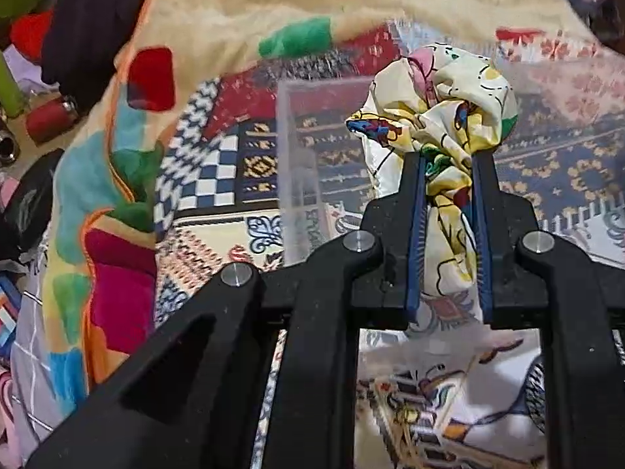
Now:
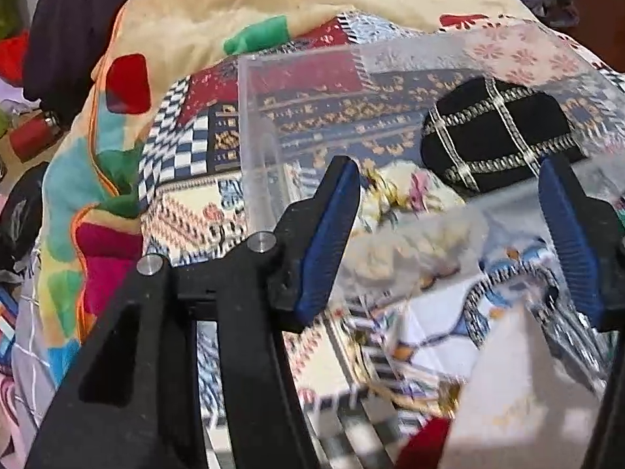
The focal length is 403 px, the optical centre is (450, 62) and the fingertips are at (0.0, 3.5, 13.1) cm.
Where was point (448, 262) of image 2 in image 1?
[510, 335]
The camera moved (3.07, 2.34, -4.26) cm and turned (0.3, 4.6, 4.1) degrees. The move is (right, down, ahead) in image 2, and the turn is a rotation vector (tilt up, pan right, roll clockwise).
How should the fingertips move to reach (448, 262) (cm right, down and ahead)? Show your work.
Same point in image 1: (510, 335)
Lens distortion: too large to triangulate
Depth by eye: about 22.1 cm
Right of the camera: about -0.1 cm
Down from the camera: about 12.0 cm
From the fingertips = (right, down, depth) - fingertips = (-0.1, 12.0, 22.1) - (0.0, 3.5, 13.1) = (-0.1, 8.5, 9.0) cm
Would closing now pinch that exact spot? no
